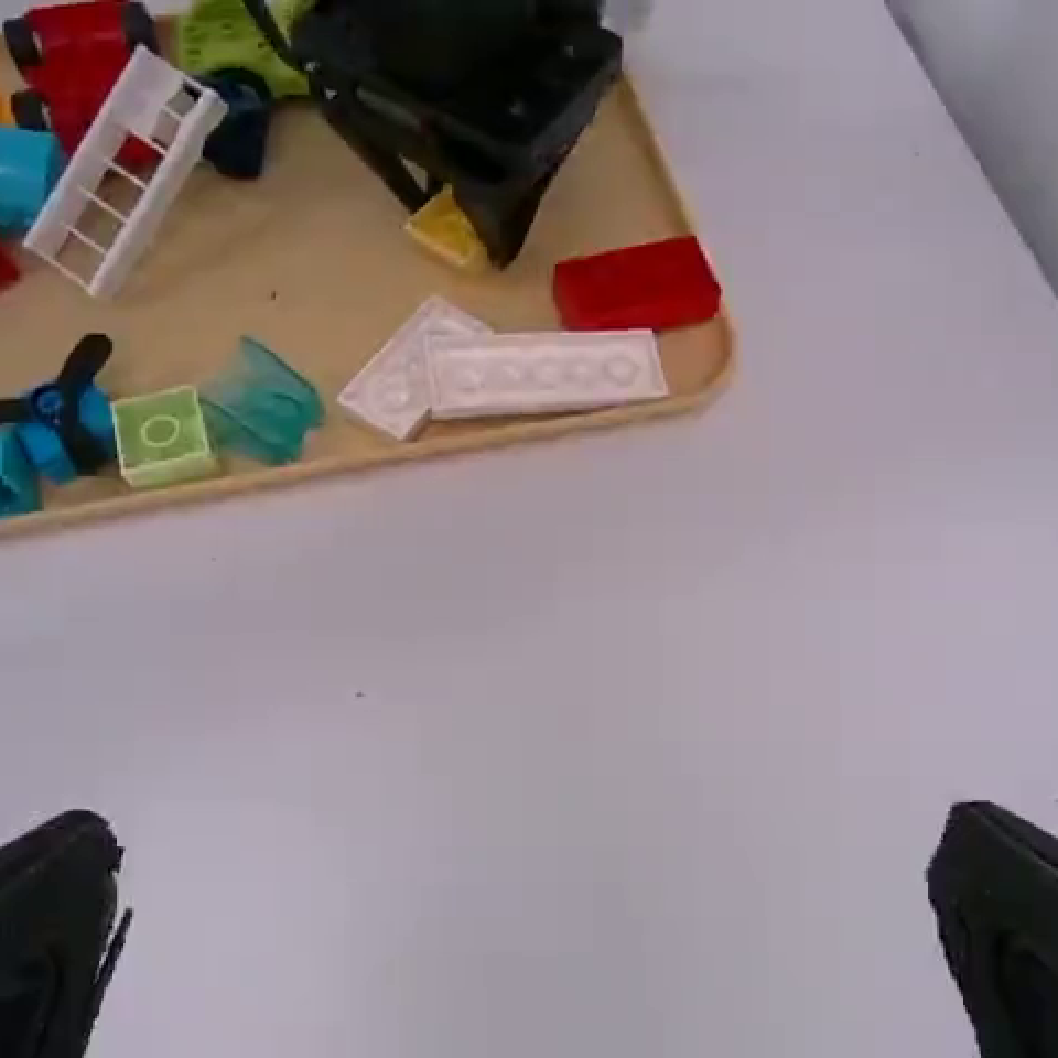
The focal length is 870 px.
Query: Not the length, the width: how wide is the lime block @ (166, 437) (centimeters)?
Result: about 3.3 cm
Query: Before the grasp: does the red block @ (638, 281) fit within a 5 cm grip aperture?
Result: yes
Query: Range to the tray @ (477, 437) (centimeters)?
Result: about 34.3 cm
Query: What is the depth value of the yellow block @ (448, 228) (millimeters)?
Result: about 370 mm
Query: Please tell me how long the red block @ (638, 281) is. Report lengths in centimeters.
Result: about 6.8 cm
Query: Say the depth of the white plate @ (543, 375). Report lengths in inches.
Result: about 13.6 in
